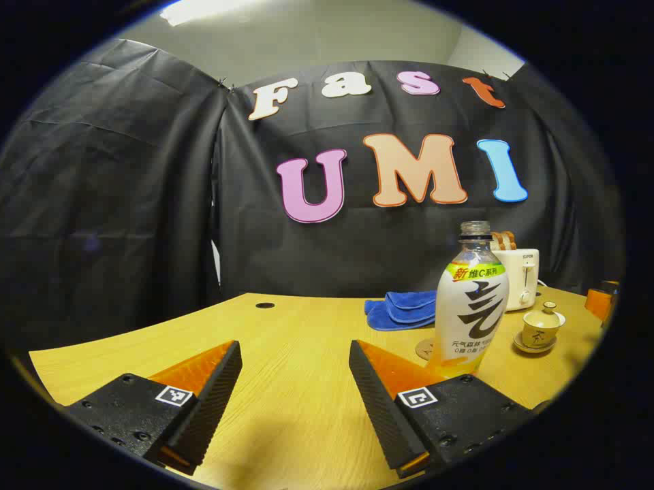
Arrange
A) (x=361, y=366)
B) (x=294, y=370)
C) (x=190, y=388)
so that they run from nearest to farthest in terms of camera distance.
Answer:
1. (x=190, y=388)
2. (x=361, y=366)
3. (x=294, y=370)

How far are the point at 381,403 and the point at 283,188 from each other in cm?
96.7

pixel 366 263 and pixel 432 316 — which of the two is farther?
pixel 366 263

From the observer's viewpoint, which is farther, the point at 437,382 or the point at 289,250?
the point at 289,250

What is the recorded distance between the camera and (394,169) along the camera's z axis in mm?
803

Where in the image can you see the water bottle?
(471, 306)

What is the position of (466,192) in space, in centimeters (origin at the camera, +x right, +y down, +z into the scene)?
(57.5, -24.3, 73.8)

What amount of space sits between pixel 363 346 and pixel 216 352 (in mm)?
95

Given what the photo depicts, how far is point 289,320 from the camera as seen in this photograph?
546 millimetres

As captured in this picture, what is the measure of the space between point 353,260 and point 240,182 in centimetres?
64.8

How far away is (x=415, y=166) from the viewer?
2.568ft

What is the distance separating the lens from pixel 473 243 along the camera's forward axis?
0.162 metres

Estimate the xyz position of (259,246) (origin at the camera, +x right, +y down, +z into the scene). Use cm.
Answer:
(-29.1, 0.4, 91.7)

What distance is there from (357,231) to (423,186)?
1.134 feet

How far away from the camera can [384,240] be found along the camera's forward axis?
0.838m

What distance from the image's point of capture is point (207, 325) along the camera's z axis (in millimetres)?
463

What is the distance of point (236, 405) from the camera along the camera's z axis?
185mm

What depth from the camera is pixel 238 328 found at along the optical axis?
0.468 m
